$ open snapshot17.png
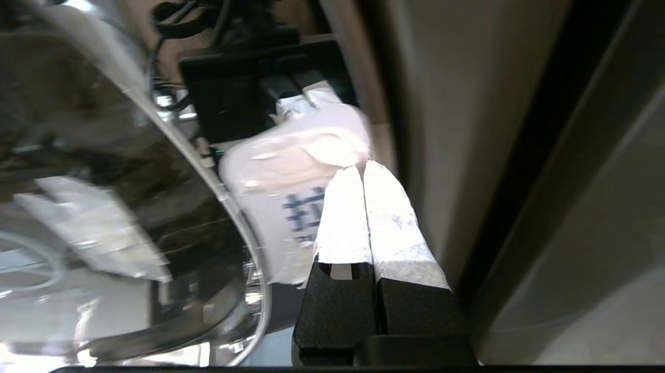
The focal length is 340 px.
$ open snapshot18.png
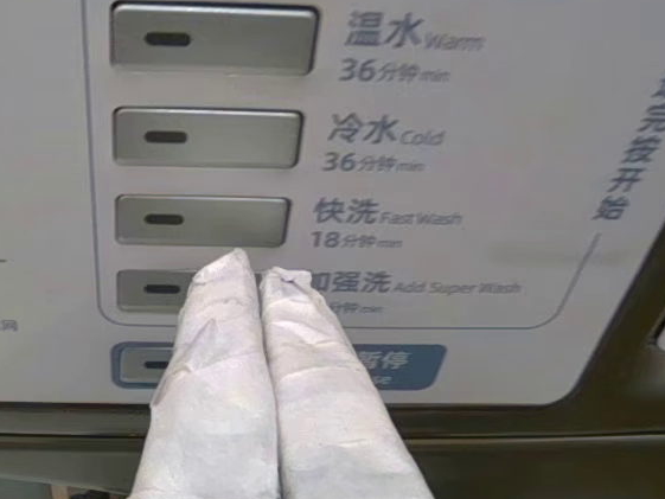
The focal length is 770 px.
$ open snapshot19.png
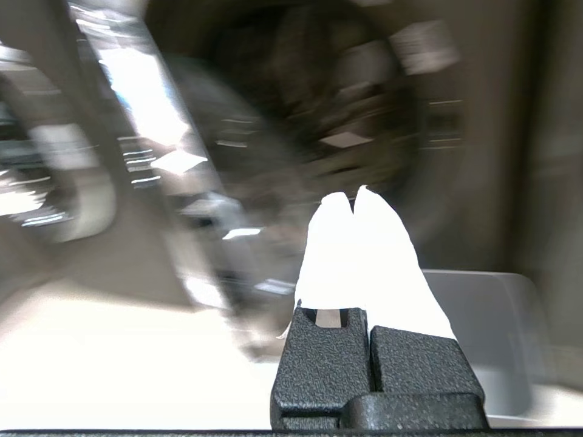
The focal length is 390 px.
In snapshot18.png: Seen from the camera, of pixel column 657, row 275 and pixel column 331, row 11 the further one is pixel column 657, row 275.
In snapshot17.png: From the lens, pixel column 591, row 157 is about 165 millimetres away.
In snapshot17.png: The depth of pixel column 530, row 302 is 265 millimetres.
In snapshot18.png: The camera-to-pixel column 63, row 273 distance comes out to 135 millimetres.
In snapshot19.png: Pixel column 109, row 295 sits 1321 millimetres from the camera.
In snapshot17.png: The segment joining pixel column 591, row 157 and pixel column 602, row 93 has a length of 33 millimetres.
